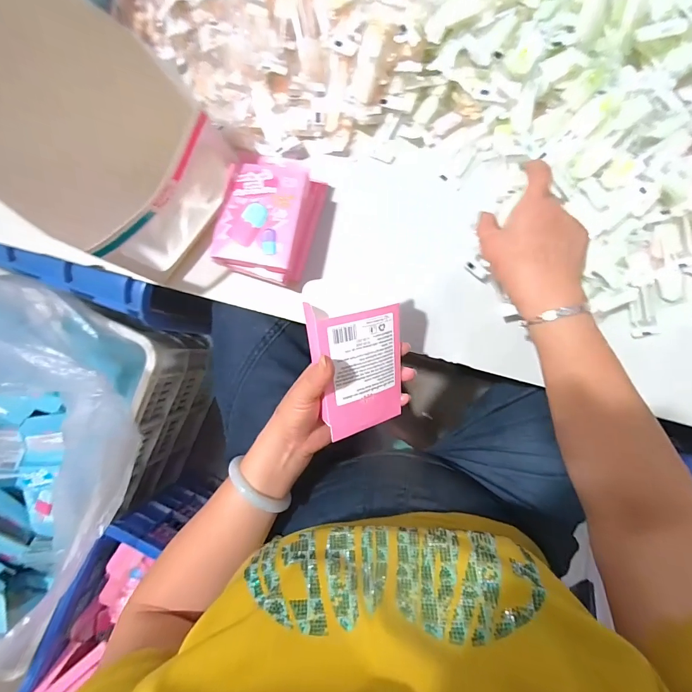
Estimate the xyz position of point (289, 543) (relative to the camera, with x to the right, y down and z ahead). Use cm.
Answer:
(-4.2, 14.8, 27.4)

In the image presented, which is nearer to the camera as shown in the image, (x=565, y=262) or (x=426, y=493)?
(x=565, y=262)

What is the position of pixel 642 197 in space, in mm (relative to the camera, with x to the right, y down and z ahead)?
(297, -149, 365)

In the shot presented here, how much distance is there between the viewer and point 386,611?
0.744ft

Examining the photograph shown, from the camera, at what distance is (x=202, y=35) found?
40.8cm

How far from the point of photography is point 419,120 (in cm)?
41.6

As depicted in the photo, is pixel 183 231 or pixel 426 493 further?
pixel 183 231

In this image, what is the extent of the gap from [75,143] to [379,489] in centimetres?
45.2

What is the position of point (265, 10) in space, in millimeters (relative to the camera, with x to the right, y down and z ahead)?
(-84, -350, 381)

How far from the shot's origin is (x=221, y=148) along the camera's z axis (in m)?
0.368

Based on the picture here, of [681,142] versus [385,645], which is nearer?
[385,645]

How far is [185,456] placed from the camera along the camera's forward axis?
2.820 ft

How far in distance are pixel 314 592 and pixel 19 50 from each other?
466 mm

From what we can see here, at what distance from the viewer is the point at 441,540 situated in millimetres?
257

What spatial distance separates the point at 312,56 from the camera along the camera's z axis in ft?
1.295

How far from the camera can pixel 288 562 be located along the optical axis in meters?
0.253

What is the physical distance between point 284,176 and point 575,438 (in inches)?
14.46

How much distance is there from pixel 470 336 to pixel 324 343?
195mm

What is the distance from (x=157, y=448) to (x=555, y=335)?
2.273 feet

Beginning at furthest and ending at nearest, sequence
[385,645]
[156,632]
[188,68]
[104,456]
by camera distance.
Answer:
[104,456] > [188,68] > [156,632] > [385,645]

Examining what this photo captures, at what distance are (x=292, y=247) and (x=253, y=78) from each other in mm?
204

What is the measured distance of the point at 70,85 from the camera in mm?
331

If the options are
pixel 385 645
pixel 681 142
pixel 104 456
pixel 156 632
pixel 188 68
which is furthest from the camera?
pixel 104 456
